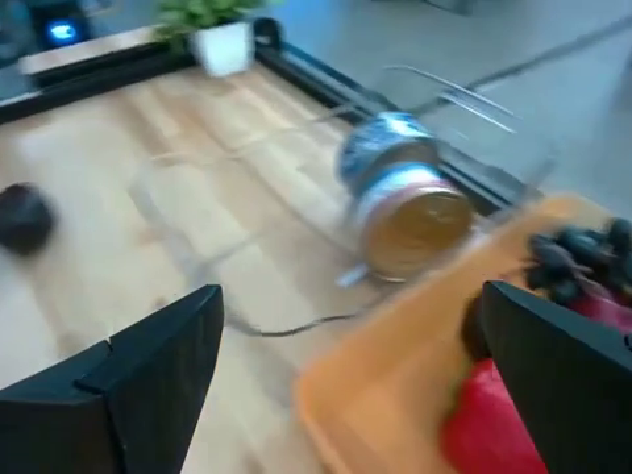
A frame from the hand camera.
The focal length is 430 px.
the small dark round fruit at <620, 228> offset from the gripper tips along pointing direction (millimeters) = 156
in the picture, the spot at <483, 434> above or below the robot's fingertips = below
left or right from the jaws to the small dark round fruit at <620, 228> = right
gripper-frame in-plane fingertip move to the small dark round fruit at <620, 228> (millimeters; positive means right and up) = 177, -35
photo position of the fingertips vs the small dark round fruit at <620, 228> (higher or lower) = lower
